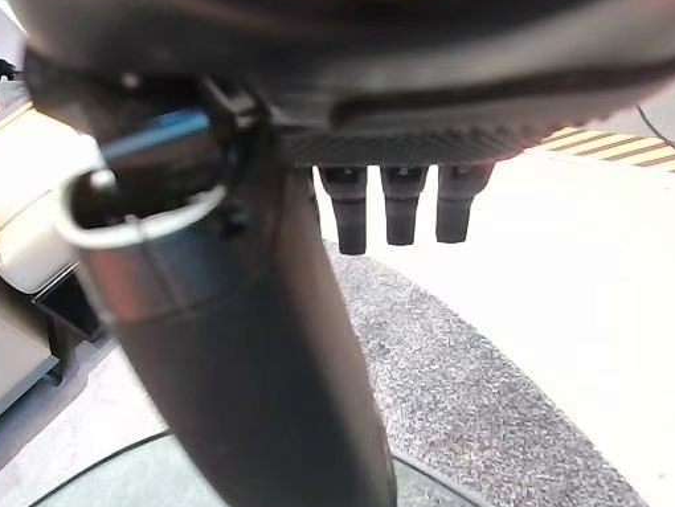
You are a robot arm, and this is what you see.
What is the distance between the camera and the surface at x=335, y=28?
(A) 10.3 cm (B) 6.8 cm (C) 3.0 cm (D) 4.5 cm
(D) 4.5 cm
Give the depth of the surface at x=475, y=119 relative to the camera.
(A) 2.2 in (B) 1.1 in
(A) 2.2 in
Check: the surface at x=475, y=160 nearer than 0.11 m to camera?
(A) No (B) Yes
(B) Yes
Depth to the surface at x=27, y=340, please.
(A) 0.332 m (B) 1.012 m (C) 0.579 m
(B) 1.012 m
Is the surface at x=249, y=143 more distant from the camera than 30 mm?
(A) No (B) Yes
(B) Yes
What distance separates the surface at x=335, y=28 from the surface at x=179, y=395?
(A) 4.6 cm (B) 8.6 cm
(A) 4.6 cm
